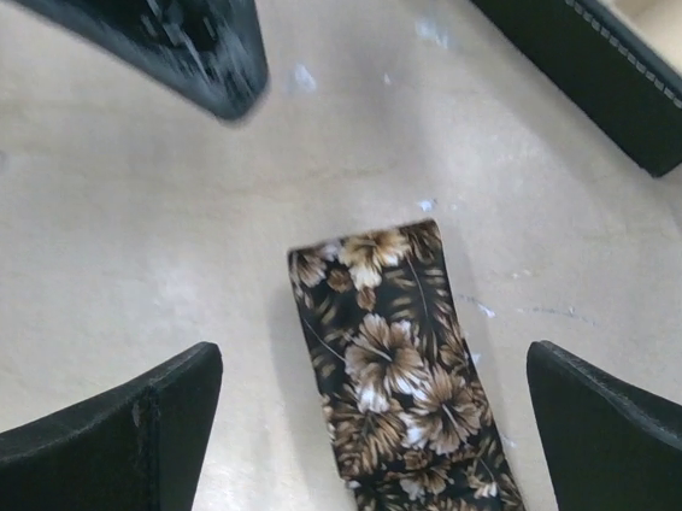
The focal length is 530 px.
Query: State the lateral offset of the fabric at (423,469) with respect to the gripper tips. In metres, please.
Result: Right by 0.017 metres
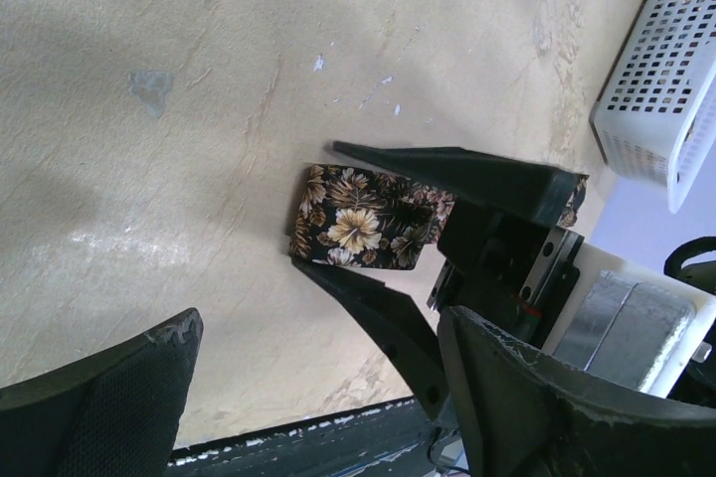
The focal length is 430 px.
Query: State the lateral offset of the fabric at (371,214) with respect to the gripper tips. In metres, please.
Result: Right by 0.019 metres
